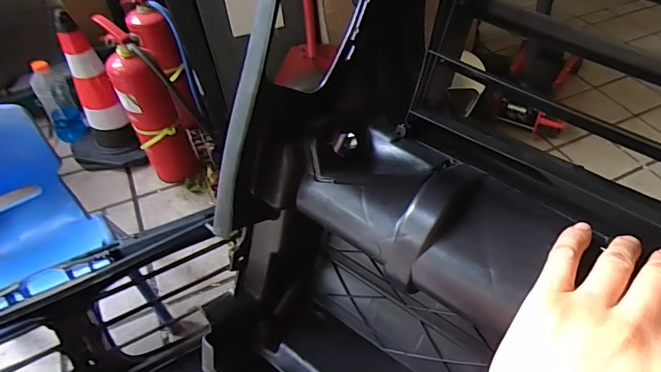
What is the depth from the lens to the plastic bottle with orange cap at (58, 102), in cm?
141.9
